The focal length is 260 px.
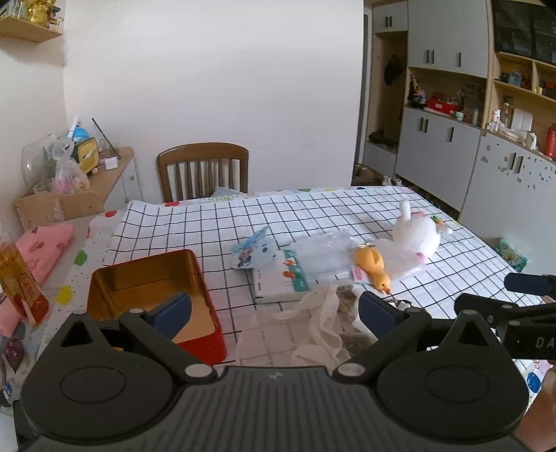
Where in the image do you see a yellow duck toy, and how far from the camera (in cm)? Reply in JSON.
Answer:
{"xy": [372, 268], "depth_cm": 43.6}

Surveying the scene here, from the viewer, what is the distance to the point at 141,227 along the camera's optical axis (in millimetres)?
563

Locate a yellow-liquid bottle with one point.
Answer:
(17, 278)

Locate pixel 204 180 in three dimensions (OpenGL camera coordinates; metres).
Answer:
(-0.355, 0.255, -1.257)

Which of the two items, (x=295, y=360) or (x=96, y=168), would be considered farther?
(x=96, y=168)

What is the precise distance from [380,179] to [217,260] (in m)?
2.812

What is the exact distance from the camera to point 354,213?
2.145 ft

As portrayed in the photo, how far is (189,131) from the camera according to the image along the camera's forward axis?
1.163 meters

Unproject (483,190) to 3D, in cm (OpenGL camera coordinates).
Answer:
(172.2, 34.3, -162.2)

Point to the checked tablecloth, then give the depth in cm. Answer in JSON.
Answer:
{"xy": [313, 209], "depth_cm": 66.4}

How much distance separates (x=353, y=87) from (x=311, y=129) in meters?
0.375

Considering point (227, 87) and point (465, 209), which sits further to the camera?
point (465, 209)

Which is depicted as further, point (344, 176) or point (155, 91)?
point (344, 176)

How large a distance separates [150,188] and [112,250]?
0.863 m

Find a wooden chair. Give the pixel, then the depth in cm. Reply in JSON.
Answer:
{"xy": [203, 170], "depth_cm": 124.6}

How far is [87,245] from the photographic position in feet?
1.624

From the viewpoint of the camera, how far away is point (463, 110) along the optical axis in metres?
1.761

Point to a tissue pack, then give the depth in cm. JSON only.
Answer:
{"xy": [278, 280], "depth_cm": 40.7}

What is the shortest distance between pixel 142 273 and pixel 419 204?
2.488 ft

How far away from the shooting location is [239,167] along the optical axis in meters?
1.186

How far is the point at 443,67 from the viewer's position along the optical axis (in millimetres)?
1648

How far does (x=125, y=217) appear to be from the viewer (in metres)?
0.554

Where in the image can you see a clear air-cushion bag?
(323, 256)
